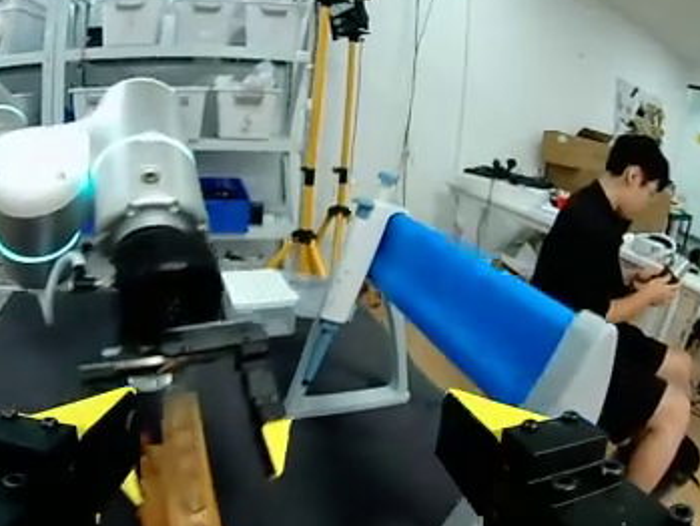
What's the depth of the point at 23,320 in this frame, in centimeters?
It's roughly 56.6 centimeters from the lens.
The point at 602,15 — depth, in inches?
That's 117.9 inches.
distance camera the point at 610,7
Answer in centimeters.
Somewhere near 303.3 centimeters.
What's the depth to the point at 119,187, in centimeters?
28.8 centimeters.
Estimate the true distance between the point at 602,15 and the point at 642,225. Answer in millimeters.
Roughly 2067 millimeters in a straight line.
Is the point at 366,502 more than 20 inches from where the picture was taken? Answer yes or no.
no
